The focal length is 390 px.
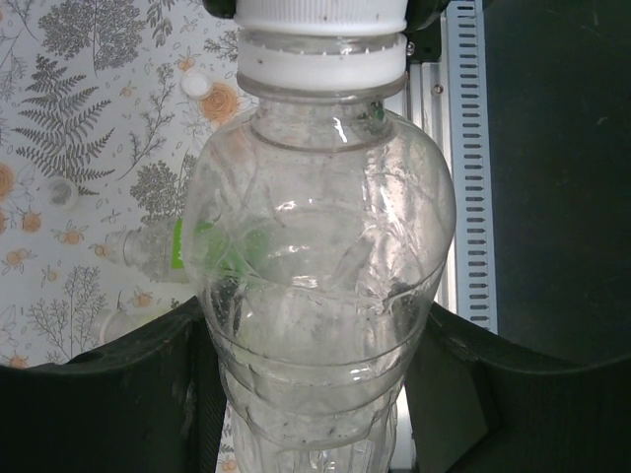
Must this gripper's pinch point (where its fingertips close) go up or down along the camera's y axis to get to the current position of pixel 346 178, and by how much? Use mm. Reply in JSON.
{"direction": "up", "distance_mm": 30}

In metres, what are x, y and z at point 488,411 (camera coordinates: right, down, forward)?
(0.029, 0.029, 0.063)

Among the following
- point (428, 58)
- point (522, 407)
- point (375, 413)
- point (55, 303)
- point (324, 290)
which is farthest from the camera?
point (428, 58)

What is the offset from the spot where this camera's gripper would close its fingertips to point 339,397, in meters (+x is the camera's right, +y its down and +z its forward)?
(0.005, 0.016, -0.065)

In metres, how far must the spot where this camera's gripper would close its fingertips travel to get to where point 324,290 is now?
0.077

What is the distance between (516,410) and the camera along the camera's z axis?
54mm

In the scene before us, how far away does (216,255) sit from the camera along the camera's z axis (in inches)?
3.09

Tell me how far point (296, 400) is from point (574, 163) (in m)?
0.439

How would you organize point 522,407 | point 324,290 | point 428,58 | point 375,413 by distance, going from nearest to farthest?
1. point 522,407
2. point 324,290
3. point 375,413
4. point 428,58

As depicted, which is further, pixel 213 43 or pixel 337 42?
pixel 213 43

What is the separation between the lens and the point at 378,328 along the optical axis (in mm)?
77

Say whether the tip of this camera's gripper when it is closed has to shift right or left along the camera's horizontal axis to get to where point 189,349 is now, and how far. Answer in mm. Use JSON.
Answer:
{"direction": "left", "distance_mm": 31}

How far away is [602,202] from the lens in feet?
1.311

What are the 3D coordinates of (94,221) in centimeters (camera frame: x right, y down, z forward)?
(-21.7, -1.6, 38.2)

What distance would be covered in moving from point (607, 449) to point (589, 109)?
47.8 centimetres

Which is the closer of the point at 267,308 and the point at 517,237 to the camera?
the point at 267,308

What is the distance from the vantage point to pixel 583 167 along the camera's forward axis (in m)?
0.402

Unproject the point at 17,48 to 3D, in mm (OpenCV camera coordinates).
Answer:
(-303, -194, 393)

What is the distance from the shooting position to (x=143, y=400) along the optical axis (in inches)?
2.82

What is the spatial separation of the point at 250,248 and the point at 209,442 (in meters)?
0.070

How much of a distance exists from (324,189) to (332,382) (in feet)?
0.132

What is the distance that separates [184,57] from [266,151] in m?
0.385

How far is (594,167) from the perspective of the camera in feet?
1.320

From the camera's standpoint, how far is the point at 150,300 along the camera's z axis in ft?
1.238

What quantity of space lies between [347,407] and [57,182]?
1.333ft

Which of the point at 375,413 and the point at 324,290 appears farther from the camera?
the point at 375,413

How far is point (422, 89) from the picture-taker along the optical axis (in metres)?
0.403
